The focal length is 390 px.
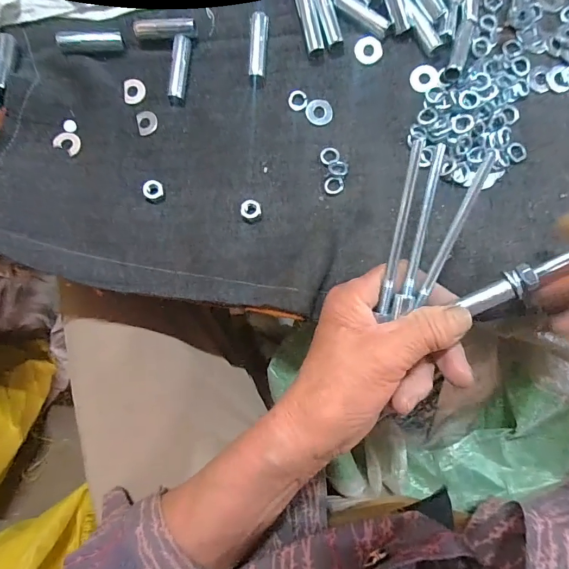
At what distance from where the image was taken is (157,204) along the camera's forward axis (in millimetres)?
271

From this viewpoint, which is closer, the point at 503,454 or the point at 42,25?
the point at 42,25

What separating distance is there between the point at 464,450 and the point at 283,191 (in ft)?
0.924

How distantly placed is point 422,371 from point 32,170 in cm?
29.0

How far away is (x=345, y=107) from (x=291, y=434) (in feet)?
0.723

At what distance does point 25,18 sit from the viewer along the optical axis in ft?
0.940

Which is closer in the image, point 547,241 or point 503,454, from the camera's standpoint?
point 547,241

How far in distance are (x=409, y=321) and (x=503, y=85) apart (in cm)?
18.2

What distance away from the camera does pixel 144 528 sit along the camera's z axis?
0.228 metres

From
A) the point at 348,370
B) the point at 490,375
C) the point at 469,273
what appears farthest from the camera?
the point at 490,375

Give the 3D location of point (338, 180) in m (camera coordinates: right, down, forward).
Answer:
(0.037, -0.071, 0.267)

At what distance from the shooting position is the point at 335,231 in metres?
0.255

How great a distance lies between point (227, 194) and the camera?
0.270 meters

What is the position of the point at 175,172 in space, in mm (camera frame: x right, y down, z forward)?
(-77, -79, 276)

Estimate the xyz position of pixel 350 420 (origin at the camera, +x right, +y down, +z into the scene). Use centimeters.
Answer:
(3.4, 7.0, 20.1)

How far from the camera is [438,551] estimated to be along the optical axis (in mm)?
182

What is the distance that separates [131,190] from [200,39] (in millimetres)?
121

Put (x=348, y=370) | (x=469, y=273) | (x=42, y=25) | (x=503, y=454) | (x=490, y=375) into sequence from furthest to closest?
(x=490, y=375), (x=503, y=454), (x=42, y=25), (x=469, y=273), (x=348, y=370)

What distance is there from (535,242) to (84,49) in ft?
1.112

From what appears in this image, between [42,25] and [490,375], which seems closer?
[42,25]

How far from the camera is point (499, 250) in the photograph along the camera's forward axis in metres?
0.261

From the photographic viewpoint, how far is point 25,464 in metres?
0.742

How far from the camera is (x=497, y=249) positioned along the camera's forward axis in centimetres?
26.2
